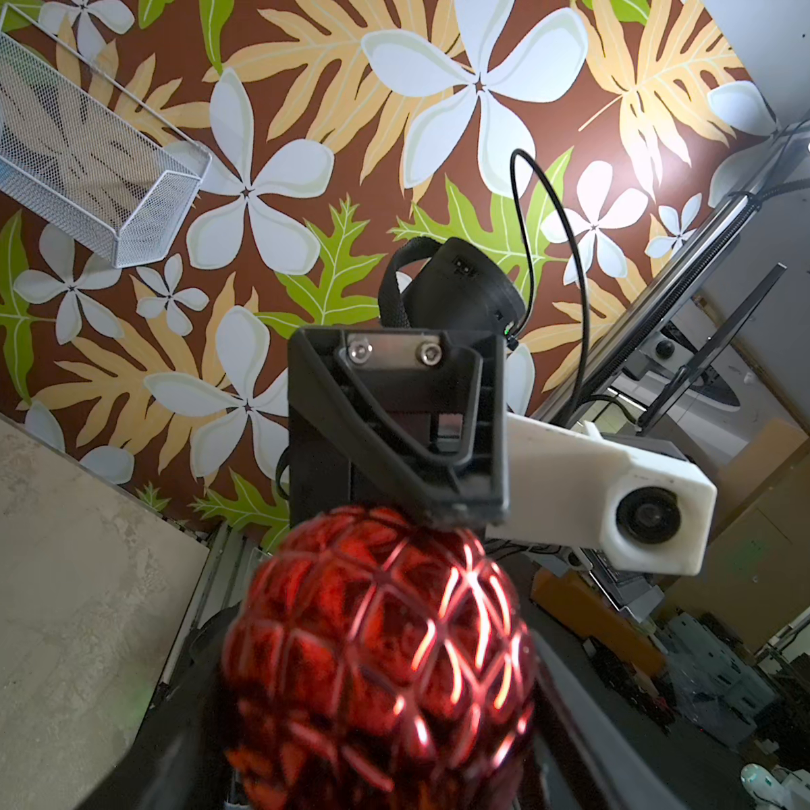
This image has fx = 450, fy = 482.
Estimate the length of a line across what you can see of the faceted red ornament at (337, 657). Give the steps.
Real size ≈ 5.0 cm
Opposite edges: (223, 659), (534, 656)
Size in the image = √((534 - 223)² + (659 - 656)²) = 311 px
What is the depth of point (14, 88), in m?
0.539
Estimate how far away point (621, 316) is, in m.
0.669
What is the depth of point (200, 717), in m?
0.065
